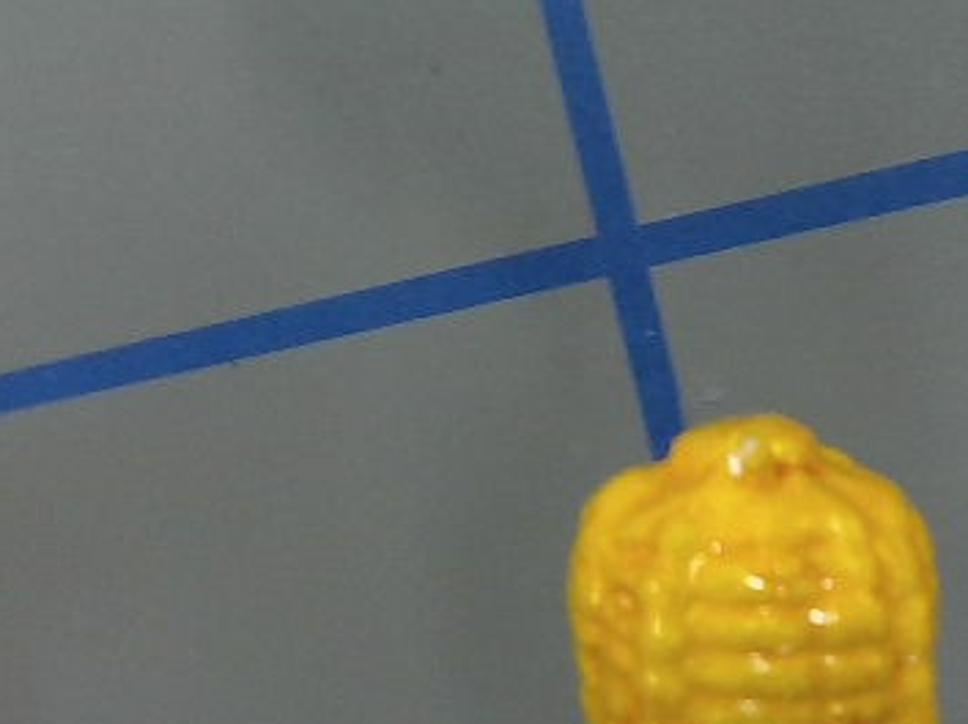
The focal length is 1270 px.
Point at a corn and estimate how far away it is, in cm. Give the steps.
Pixel: (749, 571)
Edges: (574, 633), (933, 633)
Span in pixels = 933 - 574 = 359 px
Actual span ≈ 4.1 cm
Distance = focal length × actual span / span in pixels = 1270 × 4.1 / 359 = 14.5 cm
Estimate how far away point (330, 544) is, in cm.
31.3
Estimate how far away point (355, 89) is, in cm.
30.4
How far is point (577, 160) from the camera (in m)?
0.30
